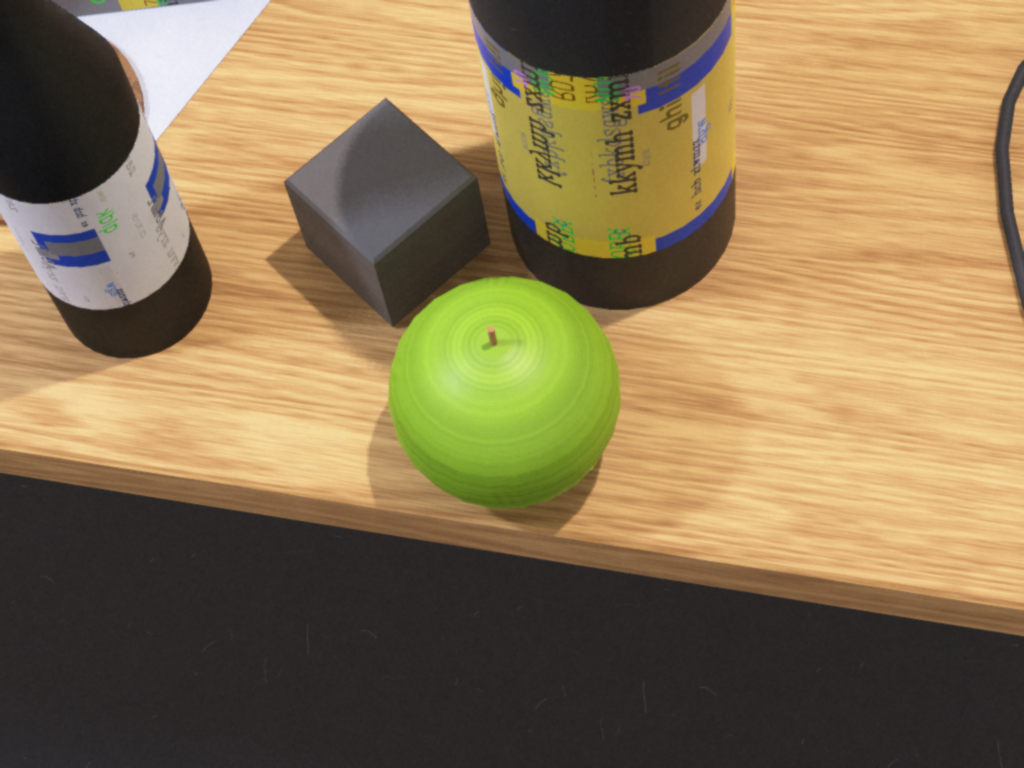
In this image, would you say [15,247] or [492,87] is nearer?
[492,87]

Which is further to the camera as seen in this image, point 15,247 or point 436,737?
point 436,737

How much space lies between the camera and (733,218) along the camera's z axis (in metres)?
0.831

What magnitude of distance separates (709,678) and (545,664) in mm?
114

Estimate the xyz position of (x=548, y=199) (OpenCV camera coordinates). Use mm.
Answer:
(13, -65, 766)

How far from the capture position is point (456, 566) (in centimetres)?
155.9

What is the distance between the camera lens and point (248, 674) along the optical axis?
1537mm

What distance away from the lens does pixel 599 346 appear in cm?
75.4

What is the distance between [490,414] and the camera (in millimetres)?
733

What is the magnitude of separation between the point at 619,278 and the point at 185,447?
17.4 centimetres

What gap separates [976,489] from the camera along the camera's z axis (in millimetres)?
780

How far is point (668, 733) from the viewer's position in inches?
58.65

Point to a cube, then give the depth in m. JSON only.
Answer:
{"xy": [389, 211], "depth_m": 0.794}

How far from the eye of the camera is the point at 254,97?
0.885 m

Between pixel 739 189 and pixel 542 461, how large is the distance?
0.165m

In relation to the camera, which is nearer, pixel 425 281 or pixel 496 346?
pixel 496 346

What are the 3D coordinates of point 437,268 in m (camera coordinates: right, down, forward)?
(-0.028, -0.044, 0.824)

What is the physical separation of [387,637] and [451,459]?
0.814 meters
